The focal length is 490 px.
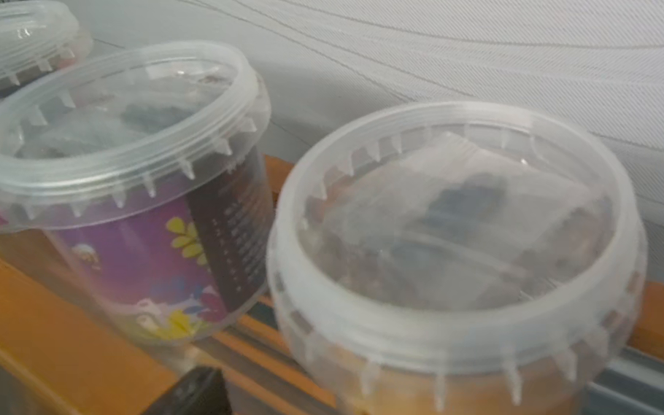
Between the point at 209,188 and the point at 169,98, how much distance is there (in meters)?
0.032

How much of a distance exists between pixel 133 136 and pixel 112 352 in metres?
0.062

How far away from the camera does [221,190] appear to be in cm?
15.1

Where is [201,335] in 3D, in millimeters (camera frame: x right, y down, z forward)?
(-38, 36, 179)

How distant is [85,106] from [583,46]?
308mm

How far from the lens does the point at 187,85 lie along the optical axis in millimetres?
162

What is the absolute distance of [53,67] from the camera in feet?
0.700

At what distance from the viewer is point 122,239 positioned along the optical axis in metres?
0.149

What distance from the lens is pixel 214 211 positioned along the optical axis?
15.3 cm

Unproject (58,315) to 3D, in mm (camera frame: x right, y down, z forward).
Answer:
(-83, 29, 188)

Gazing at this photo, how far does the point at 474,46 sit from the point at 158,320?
306 millimetres

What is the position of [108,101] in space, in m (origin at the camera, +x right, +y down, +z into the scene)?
(-0.065, -0.032, 0.166)

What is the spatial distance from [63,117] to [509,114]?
129mm

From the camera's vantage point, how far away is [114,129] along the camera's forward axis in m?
0.155

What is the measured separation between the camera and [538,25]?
332 millimetres

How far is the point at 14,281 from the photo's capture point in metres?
0.204

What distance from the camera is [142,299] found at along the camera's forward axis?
165 millimetres
